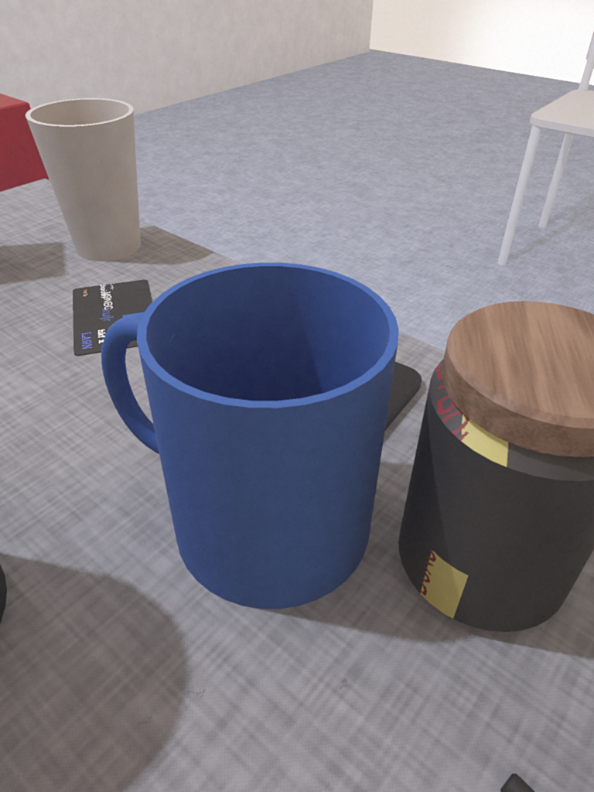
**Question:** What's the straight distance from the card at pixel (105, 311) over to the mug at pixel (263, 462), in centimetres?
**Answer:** 26.7 cm.

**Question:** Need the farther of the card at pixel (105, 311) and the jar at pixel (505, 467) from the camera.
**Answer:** The card.

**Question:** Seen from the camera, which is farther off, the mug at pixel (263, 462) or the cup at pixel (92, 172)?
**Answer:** The cup.

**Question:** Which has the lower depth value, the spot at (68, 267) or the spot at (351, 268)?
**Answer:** The spot at (68, 267).

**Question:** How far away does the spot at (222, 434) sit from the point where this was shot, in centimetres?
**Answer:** 17.7 cm.

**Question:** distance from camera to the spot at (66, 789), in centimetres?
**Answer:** 18.8 cm.

